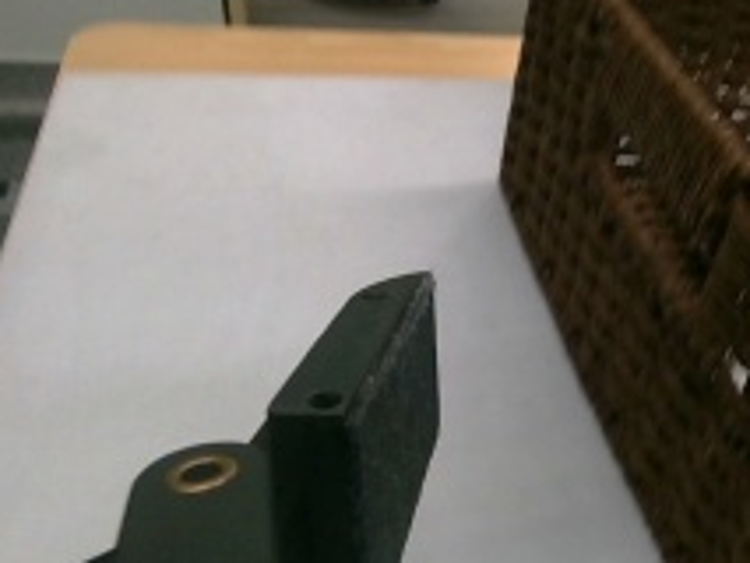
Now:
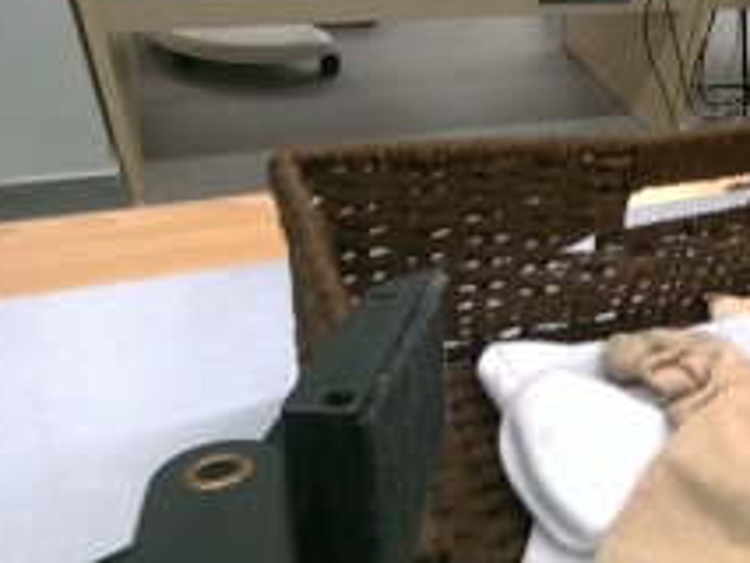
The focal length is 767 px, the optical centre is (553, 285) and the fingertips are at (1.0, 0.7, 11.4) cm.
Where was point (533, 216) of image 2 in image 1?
[738, 34]
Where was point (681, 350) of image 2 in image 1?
out of view
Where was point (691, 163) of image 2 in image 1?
out of view
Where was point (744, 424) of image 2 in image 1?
out of view
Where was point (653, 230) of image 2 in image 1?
out of view
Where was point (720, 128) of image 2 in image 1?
out of view
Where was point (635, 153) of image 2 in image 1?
out of view
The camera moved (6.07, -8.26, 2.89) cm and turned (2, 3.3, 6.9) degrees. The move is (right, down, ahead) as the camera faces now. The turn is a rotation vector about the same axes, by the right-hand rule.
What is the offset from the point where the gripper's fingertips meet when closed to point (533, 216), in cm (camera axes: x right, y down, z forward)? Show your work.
In image 1: (738, 34)
Lens distortion: small
Without the rotation = (738, 34) rotated by (-2, -3.3, -6.9) degrees = (661, 49)
Parallax in y = 49 - 216 = -167 px
Pixels from centre = 49 - 285 = -236 px
Depth = (focal length · move down - pixels from centre · move ahead) / parallax = (767 · (-8.26) - (-236) · 2.89) / (-167) = (-6335.42 - (-682.04)) / (-167) = -5653.38 / (-167) = 33.9 cm
Right of the camera = (x - centre x) · depth / focal length = (533 - 553) · 33.9 / 767 = -0.9 cm
Down from the camera = (y - centre y) · depth / focal length = (216 - 285) · 33.9 / 767 = -3.0 cm
From the fingertips = (right, down, depth) - fingertips = (-0.9, -3.0, 33.9) - (1.0, 0.7, 11.4) = (-1.9, -3.7, 22.5) cm
Between the fingers? no
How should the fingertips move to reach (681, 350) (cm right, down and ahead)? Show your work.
In image 1: out of view, so can't triangulate
Estimated depth ≈ 32.3 cm
Right of the camera = (x - centre x) · depth / focal length = (681 - 553) · 32.3 / 767 = 5.4 cm
Down from the camera = (y - centre y) · depth / focal length = (350 - 285) · 32.3 / 767 = 2.7 cm
From the fingertips = (right, down, depth) - fingertips = (5.4, 2.7, 32.3) - (1.0, 0.7, 11.4) = (4.4, 2.0, 20.9) cm
Between the fingers? no
